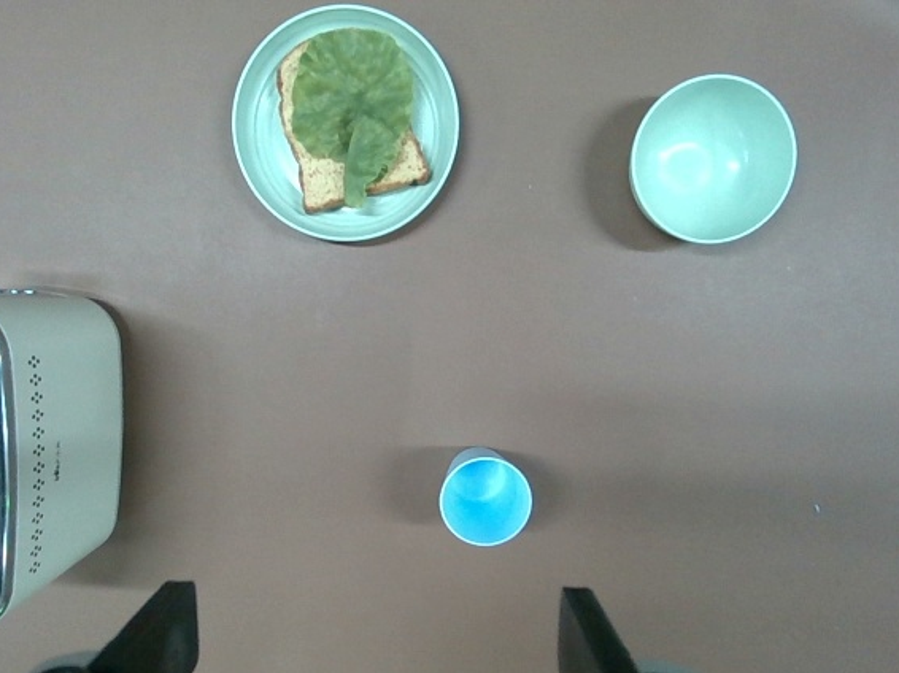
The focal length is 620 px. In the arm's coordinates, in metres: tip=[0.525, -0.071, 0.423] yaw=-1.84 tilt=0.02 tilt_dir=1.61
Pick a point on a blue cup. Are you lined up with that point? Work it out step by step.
Blue cup: pixel (485, 500)
Where the gripper would land: (417, 410)
Offset right in the image ≈ 0.064 m
Offset up in the image ≈ -0.090 m
Image right, in the arm's axes = (cos(yaw), sin(yaw)) = (cos(-1.84), sin(-1.84)) = (-0.266, -0.964)
Image up, in the arm's axes = (-sin(yaw), cos(yaw)) = (0.964, -0.266)
Move = offset right × image right + offset up × image up = 0.064 × (-0.266, -0.964) + (-0.090) × (0.964, -0.266) = (-0.104, -0.038) m
Target = tip + move = (0.525, -0.071) + (-0.104, -0.038) = (0.421, -0.109) m
Length of the move = √((-0.104)² + (-0.038)²) = 0.111 m
Lined up (within 0.02 m)? 0.111 ≥ 0.02, so no
